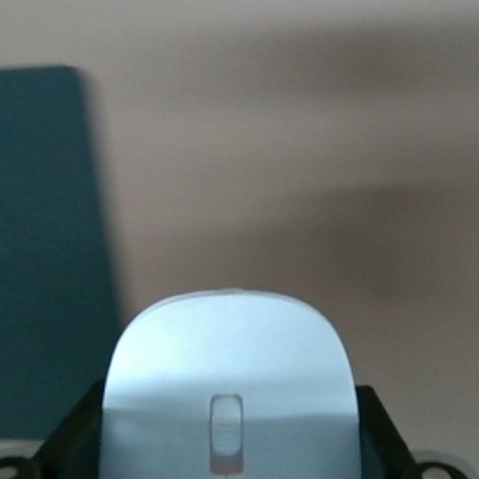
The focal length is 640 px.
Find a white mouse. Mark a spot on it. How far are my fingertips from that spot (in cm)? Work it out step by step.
Where the fingertips would meet: at (233, 411), depth ≈ 16.4 cm
White mouse: at (229, 427), depth ≈ 13.3 cm
Ahead = object depth - fingertip depth = 13.3 - 16.4 = -3.1 cm
Right of the fingertips ≈ 0.1 cm
Down from the fingertips ≈ -0.9 cm
Straight-line distance = sqrt(ahead^2 + right^2 + down^2) = sqrt((-3.1)^2 + 0.1^2 + (-0.9)^2) = 3.2 cm
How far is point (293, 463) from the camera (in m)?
0.131
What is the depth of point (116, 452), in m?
0.134
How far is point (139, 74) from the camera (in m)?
0.283
